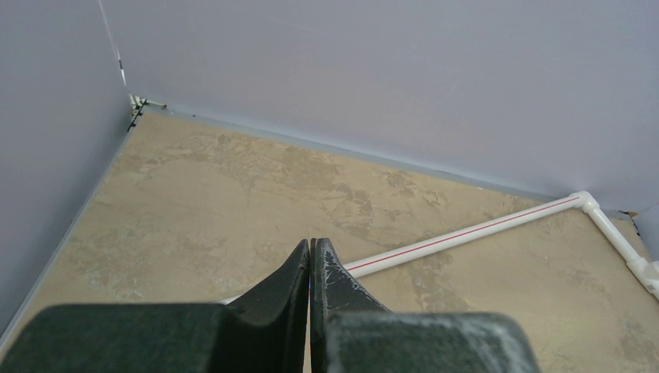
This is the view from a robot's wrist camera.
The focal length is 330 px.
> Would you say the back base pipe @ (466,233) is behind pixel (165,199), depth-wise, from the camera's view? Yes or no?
Yes
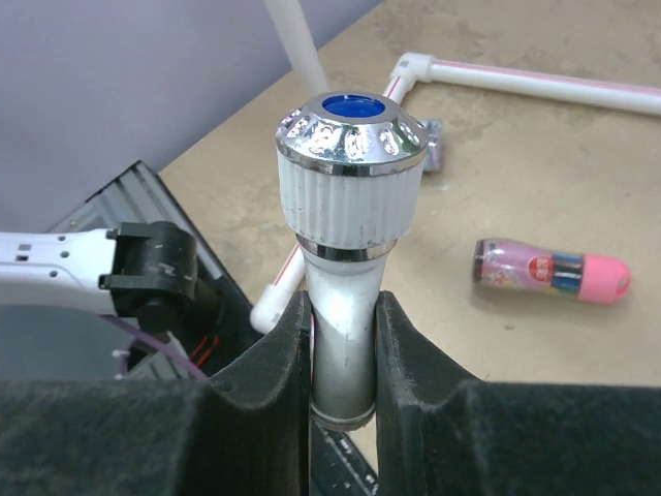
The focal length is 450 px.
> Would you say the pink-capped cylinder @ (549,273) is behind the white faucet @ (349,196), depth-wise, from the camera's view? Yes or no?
Yes
